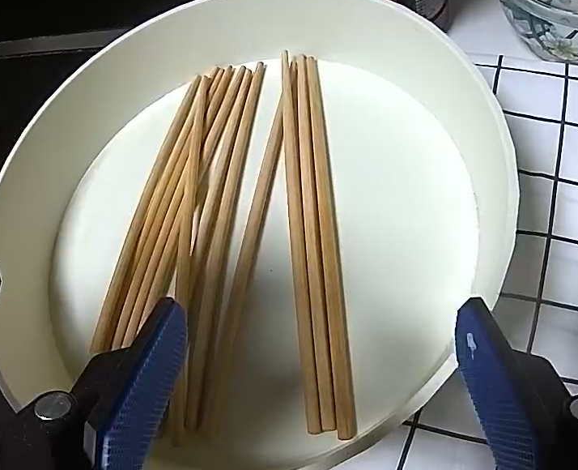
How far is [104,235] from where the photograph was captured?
11.81 inches

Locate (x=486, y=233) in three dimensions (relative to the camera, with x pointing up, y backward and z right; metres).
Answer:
(0.000, -0.218, 0.091)

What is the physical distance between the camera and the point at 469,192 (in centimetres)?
24.8

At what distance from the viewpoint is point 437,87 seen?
0.834 ft

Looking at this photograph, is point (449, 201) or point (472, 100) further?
point (449, 201)

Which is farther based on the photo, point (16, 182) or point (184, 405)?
point (16, 182)

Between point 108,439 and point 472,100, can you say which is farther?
point 472,100

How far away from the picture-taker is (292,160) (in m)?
0.284

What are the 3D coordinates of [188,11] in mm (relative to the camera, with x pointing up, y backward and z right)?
(145, -300, -68)

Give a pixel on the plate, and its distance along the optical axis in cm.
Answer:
[489, 143], 21.1 cm

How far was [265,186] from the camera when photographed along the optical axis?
0.282 m

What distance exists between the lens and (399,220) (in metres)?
0.255

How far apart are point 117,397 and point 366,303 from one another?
16.7 centimetres

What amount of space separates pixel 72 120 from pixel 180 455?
0.724 feet

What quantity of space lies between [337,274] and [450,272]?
0.056 m

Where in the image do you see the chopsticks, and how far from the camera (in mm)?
[230,224], 278 mm

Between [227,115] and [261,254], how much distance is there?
0.333ft

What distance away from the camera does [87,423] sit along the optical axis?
8.0 cm

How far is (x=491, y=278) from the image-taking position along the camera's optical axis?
0.172 m
